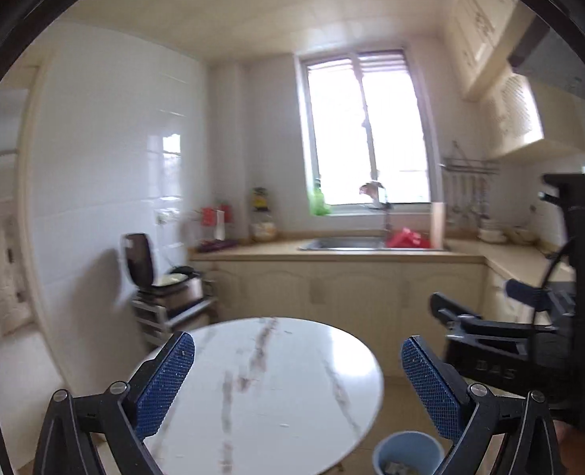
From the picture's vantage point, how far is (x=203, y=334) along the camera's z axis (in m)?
0.575

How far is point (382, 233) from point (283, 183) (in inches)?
33.51

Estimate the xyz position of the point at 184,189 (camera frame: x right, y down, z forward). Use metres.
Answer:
(-0.778, -0.360, 1.673)

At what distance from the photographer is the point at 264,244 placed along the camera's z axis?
1.774 metres

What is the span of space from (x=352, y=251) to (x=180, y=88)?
5.817 feet

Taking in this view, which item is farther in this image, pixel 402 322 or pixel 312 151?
pixel 312 151

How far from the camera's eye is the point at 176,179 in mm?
1601

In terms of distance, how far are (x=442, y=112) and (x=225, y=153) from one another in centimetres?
170.9

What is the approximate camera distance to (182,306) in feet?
4.083

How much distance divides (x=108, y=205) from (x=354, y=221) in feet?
5.278

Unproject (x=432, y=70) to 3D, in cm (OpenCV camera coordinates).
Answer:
(107.8, -135.2, 141.2)

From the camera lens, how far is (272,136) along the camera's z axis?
6.346ft

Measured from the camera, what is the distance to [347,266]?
1305 millimetres

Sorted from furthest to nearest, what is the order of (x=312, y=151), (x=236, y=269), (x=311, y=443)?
(x=312, y=151), (x=236, y=269), (x=311, y=443)

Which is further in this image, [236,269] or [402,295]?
[236,269]

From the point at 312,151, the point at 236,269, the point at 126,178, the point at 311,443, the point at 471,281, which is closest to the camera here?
the point at 311,443

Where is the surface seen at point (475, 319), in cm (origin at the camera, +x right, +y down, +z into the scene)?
(16.8, 7.0, 17.4)

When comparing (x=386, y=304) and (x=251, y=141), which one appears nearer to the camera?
(x=386, y=304)

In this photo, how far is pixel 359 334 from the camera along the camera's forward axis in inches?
52.74

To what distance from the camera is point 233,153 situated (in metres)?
1.880

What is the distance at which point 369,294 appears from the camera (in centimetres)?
128.5

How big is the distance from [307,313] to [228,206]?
104.6cm

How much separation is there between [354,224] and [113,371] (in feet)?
6.103
